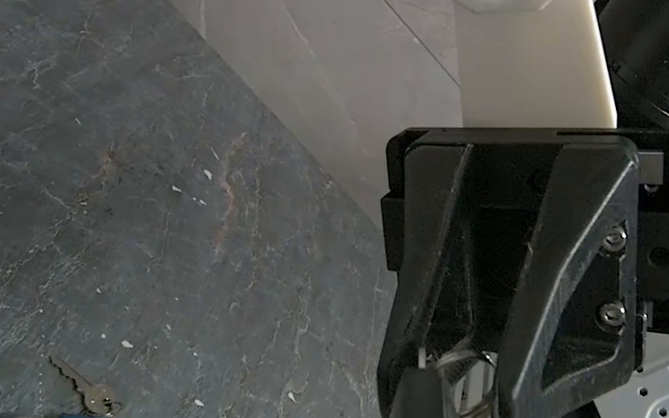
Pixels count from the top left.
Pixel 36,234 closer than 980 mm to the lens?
Yep.
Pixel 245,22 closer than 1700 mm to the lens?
Yep.
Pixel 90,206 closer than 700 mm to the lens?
Yep.
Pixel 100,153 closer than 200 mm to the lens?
Nope.
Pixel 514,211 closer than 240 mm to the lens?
Yep.
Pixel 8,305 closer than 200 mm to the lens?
Nope.
